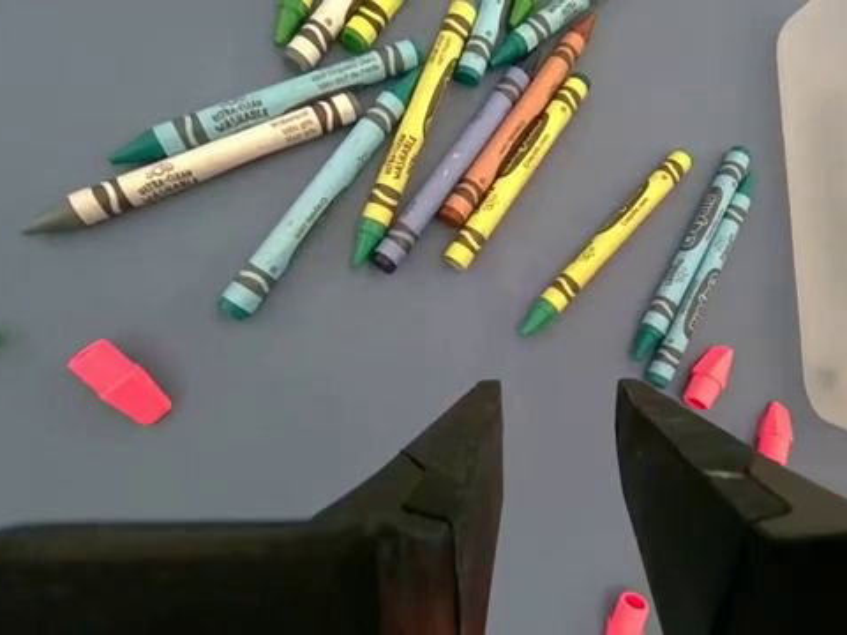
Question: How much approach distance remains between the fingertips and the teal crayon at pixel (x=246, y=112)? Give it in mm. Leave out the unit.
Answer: 73

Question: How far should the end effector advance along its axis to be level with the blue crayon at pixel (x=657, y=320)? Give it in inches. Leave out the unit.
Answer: 3.6

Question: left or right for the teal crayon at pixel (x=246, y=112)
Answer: left

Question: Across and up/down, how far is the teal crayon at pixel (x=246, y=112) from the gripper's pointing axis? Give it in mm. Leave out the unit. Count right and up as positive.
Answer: (-84, +52)

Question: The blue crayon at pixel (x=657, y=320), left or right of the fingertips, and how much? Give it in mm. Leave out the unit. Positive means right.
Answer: +41

